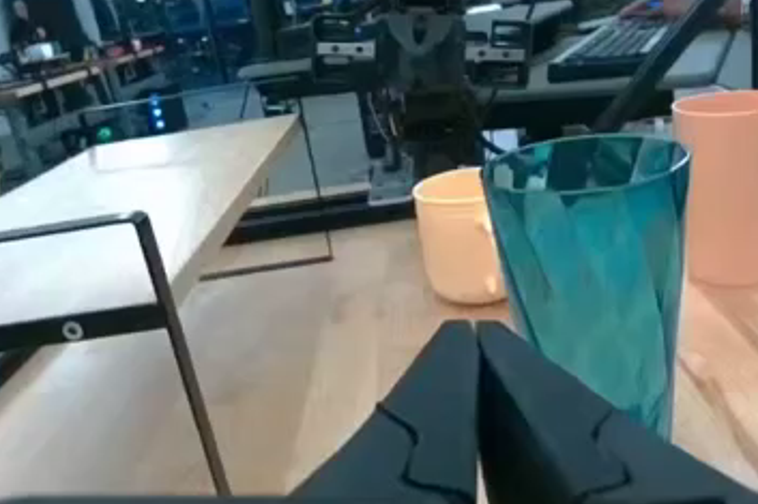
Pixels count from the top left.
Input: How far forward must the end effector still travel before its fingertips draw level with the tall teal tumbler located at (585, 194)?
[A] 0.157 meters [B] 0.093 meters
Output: [A]
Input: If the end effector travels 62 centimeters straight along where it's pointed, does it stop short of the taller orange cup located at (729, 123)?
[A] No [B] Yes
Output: [A]
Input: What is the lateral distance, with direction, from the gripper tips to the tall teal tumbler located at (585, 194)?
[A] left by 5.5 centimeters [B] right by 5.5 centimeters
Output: [B]
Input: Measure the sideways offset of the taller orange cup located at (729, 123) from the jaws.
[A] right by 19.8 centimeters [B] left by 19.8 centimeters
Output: [A]
